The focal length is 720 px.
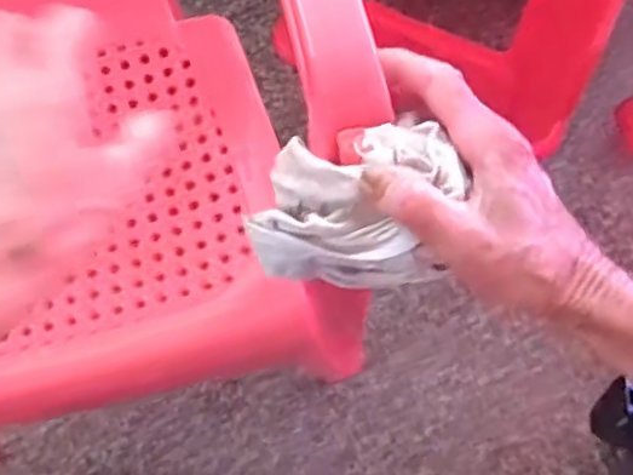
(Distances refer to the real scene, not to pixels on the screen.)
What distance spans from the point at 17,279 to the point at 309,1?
181mm

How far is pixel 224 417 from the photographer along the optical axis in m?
0.82

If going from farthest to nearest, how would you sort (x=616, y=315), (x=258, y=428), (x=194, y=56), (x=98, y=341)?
(x=258, y=428) > (x=194, y=56) > (x=98, y=341) > (x=616, y=315)

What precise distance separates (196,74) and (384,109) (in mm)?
248

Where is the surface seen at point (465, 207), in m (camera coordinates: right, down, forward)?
(0.066, -0.013, 0.318)

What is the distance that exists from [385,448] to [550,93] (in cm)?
44.0

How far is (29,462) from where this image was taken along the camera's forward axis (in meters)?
0.80

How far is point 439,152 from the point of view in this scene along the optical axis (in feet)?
1.08

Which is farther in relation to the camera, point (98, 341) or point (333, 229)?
point (98, 341)

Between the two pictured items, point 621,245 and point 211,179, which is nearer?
point 211,179

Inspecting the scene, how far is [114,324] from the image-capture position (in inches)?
18.78

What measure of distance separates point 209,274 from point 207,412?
38.0 cm

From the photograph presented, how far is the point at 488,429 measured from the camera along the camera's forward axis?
0.82m

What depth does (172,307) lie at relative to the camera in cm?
48.2

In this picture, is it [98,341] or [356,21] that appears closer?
[356,21]

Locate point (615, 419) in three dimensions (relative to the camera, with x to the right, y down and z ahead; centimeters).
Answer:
(15.3, 9.3, 37.0)

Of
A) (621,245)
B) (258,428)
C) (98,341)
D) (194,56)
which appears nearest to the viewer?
(98,341)

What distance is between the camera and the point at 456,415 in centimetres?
83.2

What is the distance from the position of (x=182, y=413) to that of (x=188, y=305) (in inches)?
14.82

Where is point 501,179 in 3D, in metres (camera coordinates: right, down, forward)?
(0.082, -0.025, 0.320)

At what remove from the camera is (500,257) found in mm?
311

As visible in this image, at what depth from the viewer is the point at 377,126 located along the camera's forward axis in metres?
0.34

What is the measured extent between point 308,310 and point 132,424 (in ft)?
1.41
